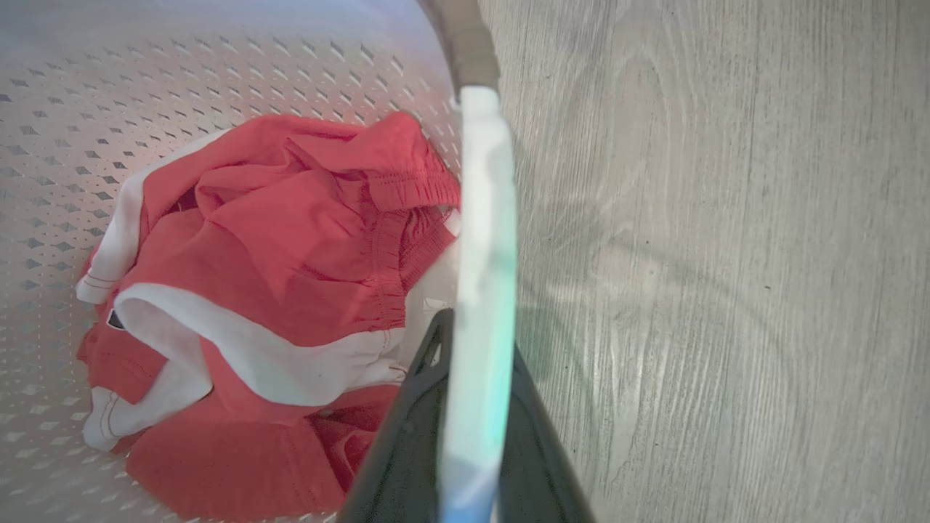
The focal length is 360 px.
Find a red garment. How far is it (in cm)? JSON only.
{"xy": [285, 238], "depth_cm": 16.5}
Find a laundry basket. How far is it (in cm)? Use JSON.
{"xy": [136, 75], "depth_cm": 16.6}
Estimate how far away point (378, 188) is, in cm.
16.9
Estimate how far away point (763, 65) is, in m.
0.210
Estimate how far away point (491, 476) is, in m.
0.058
